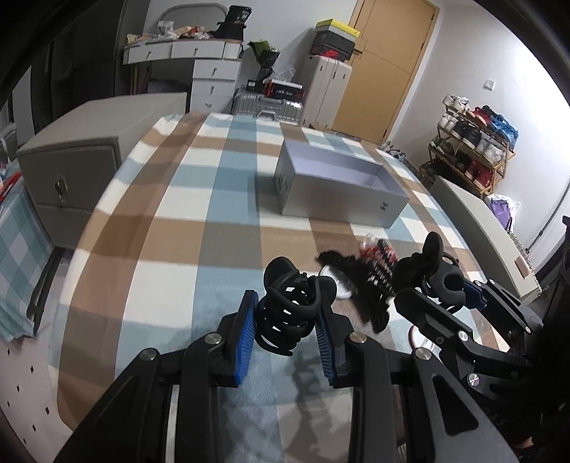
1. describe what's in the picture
Black robot gripper parts reach over a checked cloth-covered table holding a light grey bin and some dark items, with a shoe rack, drawers and a wooden door in the room behind.
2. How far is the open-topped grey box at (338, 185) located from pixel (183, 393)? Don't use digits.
Two hundred forty-five millimetres
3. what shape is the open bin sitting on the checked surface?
rectangular box
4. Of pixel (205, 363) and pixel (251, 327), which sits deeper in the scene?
Pixel (251, 327)
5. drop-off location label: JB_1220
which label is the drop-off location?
JB_1220
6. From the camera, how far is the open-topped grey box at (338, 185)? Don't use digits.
Two hundred forty-six millimetres
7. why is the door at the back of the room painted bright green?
It isn't green, the door is a light wood brown.
